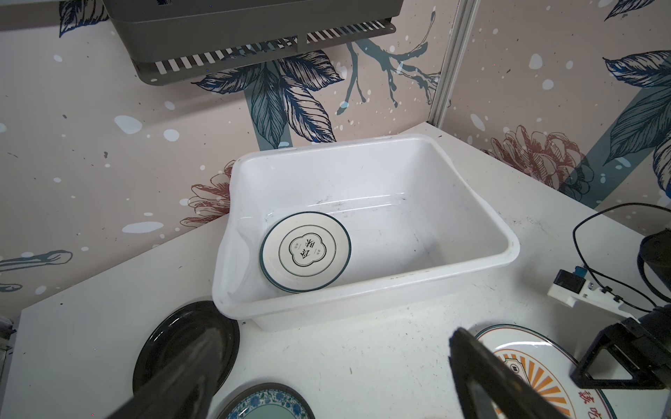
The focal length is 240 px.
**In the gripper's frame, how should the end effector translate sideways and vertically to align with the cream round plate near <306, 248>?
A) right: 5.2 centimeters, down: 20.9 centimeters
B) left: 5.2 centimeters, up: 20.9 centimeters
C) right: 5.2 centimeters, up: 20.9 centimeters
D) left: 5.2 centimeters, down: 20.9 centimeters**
D) left: 5.2 centimeters, down: 20.9 centimeters

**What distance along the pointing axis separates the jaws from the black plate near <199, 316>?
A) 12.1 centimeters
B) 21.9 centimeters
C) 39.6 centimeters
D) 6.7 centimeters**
B) 21.9 centimeters

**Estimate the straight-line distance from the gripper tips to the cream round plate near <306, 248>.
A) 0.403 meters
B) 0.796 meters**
A) 0.403 meters

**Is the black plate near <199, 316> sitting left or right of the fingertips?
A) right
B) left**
B) left

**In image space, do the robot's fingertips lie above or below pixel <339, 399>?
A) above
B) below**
A) above

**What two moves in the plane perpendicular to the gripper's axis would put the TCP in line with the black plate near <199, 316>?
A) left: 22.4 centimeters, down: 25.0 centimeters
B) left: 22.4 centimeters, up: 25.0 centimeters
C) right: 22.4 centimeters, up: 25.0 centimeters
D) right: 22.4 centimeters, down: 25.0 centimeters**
A) left: 22.4 centimeters, down: 25.0 centimeters

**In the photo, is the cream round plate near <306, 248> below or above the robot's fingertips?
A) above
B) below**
A) above

